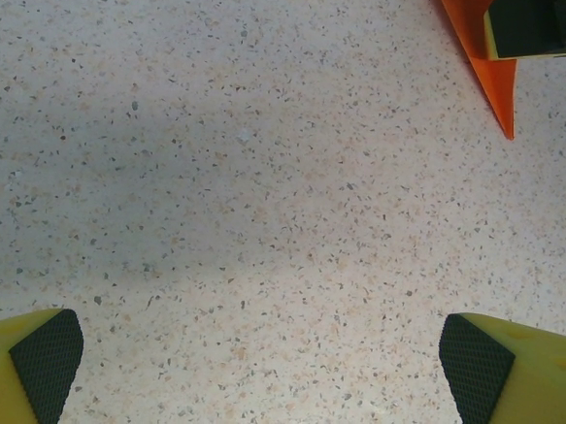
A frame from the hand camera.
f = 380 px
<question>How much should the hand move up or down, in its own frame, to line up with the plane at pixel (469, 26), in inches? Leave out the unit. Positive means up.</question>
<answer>2.2</answer>
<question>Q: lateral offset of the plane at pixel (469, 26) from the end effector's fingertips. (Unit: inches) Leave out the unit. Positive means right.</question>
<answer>6.2</answer>
